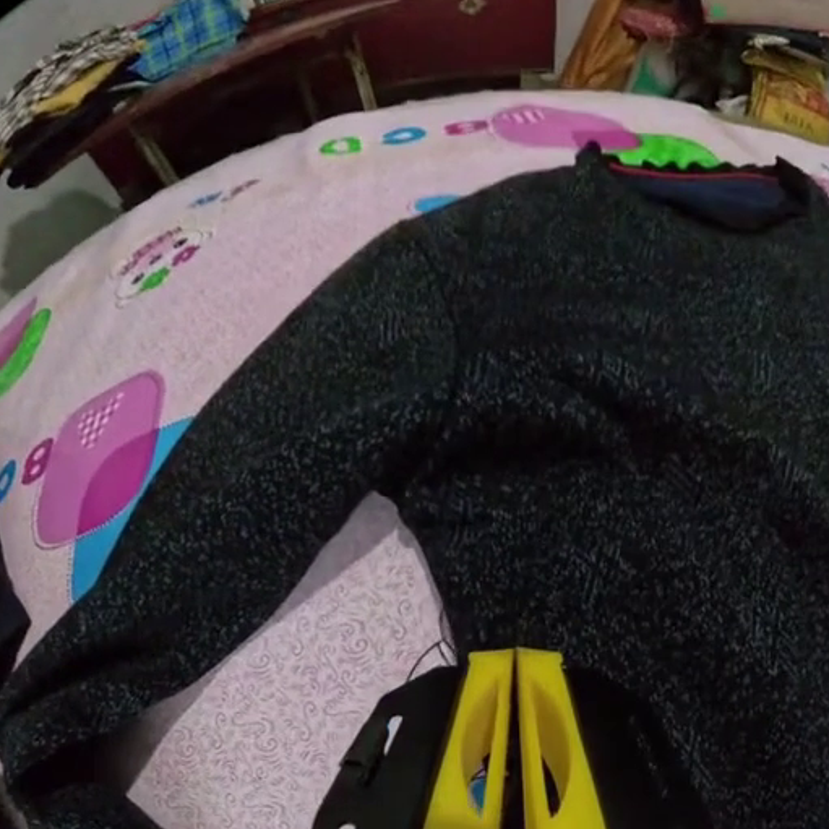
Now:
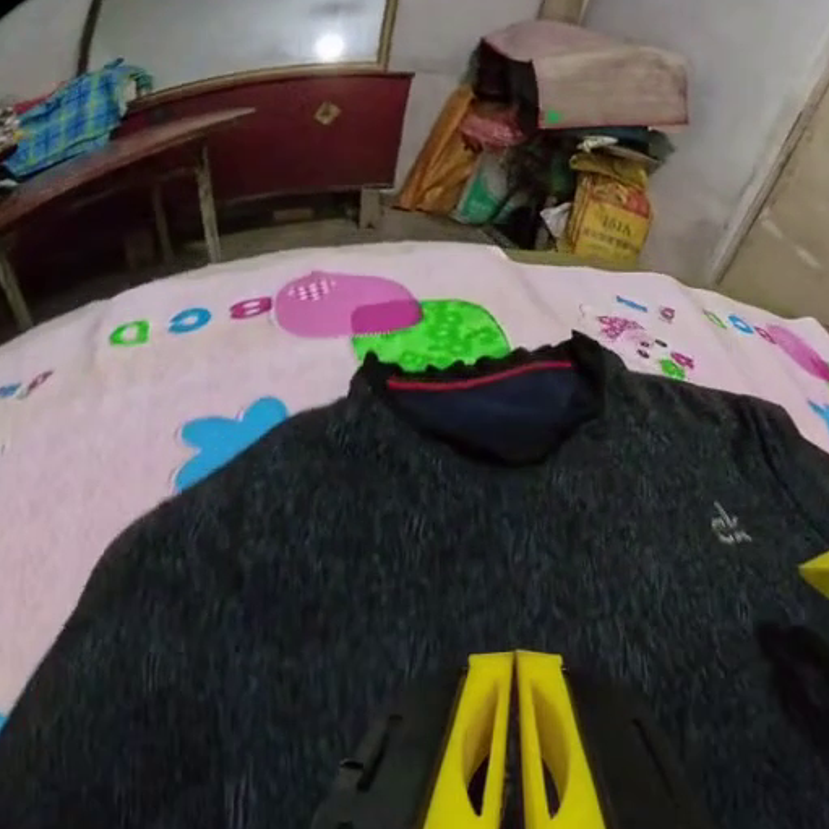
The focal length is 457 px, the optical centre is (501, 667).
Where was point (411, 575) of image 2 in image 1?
[645, 280]
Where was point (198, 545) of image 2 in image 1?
[439, 248]
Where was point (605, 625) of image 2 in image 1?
[825, 358]
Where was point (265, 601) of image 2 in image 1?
[506, 281]
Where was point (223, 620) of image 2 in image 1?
[464, 290]
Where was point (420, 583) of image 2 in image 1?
[655, 286]
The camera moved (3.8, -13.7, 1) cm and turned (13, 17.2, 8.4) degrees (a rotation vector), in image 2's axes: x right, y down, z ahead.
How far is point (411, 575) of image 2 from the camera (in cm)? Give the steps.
Same point in image 1: (645, 280)
Lens distortion: too large to triangulate
Depth by eye: about 27.2 cm
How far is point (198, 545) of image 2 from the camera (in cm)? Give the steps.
Same point in image 1: (439, 248)
Lens distortion: too large to triangulate
Depth by eye: about 24.2 cm
